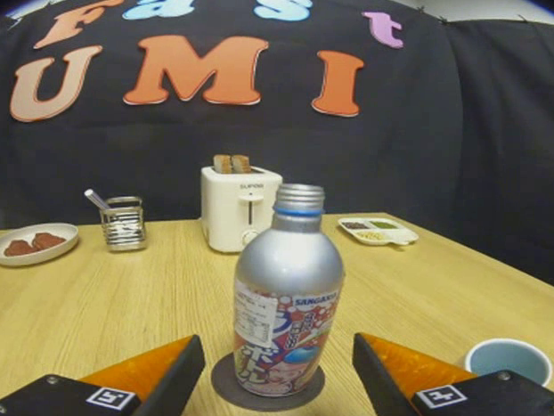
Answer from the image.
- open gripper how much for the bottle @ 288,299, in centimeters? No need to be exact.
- 6 cm.
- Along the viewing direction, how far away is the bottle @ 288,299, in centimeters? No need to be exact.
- 15 cm.
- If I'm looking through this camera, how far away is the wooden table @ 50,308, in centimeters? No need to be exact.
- 28 cm.
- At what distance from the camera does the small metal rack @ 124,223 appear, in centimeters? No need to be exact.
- 45 cm.
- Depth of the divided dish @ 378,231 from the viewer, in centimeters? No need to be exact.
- 60 cm.
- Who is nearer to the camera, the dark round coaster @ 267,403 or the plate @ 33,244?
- The dark round coaster.
